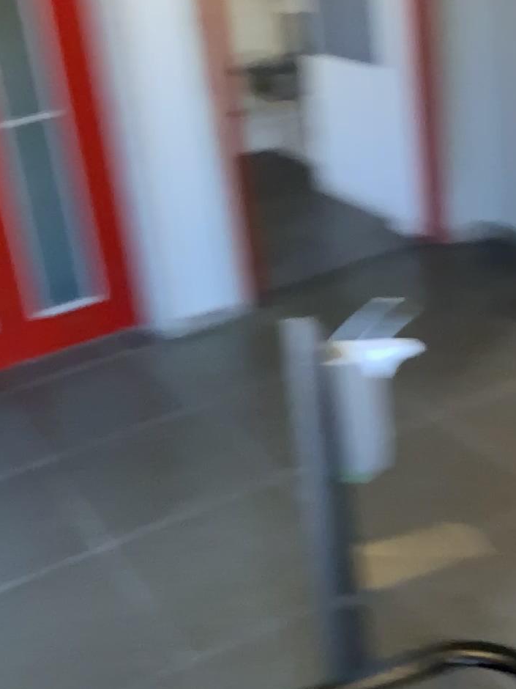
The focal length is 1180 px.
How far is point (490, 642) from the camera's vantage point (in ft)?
10.2

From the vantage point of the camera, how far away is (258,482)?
13.5 feet

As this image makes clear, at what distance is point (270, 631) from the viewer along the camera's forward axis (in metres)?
3.39

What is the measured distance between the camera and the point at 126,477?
14.0ft

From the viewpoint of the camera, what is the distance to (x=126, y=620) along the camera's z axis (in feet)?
11.6

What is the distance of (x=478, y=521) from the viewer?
147 inches

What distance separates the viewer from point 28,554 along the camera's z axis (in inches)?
154
